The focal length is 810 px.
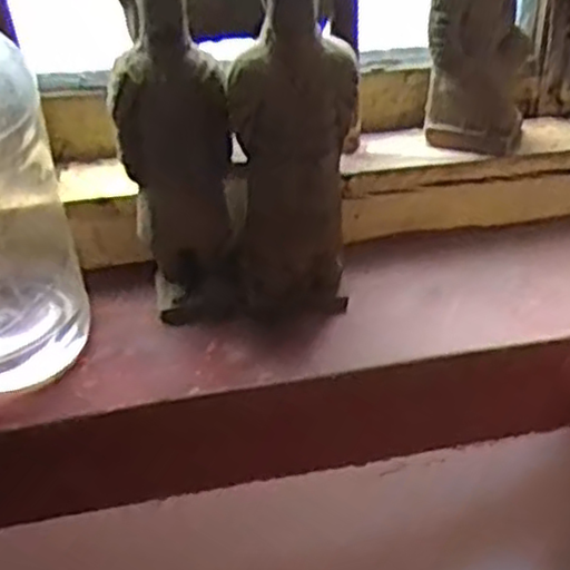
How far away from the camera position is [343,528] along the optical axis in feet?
1.402

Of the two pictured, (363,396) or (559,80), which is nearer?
(363,396)

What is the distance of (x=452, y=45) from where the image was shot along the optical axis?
0.399m

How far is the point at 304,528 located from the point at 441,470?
8.1cm

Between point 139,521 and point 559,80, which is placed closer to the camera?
point 139,521

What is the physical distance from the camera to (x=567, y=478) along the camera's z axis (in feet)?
1.369

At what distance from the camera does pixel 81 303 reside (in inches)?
14.84

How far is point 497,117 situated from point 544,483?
193 millimetres

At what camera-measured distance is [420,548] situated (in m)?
0.447

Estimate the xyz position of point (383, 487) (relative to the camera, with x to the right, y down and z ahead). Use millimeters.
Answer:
(51, 105, 408)

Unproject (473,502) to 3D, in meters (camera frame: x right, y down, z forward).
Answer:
(0.103, 0.119, 0.424)

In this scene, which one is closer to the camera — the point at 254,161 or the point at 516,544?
the point at 254,161

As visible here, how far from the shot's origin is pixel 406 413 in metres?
0.387

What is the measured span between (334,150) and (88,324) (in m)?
0.140

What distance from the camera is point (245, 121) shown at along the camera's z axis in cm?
33.8

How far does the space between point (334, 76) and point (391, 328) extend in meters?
0.120

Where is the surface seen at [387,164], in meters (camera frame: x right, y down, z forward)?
(0.053, -0.060, 0.421)

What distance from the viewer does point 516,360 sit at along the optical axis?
14.93 inches

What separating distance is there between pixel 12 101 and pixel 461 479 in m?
0.273

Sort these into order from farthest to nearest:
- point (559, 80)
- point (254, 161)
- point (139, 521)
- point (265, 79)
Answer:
point (559, 80)
point (139, 521)
point (254, 161)
point (265, 79)

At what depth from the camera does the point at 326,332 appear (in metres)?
0.382

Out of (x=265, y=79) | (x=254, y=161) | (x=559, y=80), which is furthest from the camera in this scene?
(x=559, y=80)
